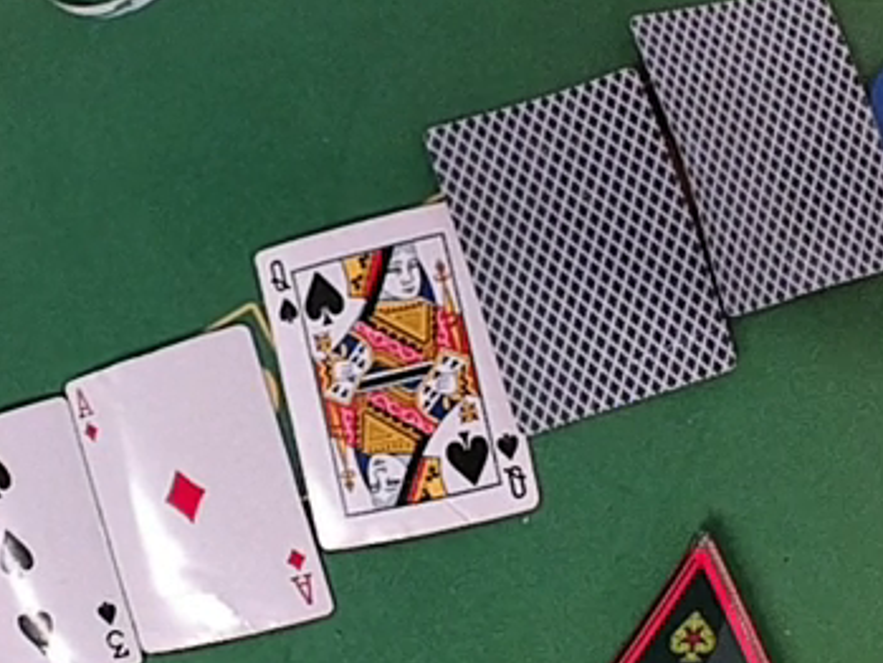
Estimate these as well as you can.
Operator: Am I right that the card located at [413, 451] is wider than 0.035 m? Yes or no?
Robot: Yes
Operator: Before I go further, how long is the card located at [413, 451]? Give it in m. A rough figure will do.
Robot: 0.08 m
Operator: Looking at this photo, what's the depth of the card located at [413, 451]? Give it in m. A rough figure will do.
Robot: 0.23 m
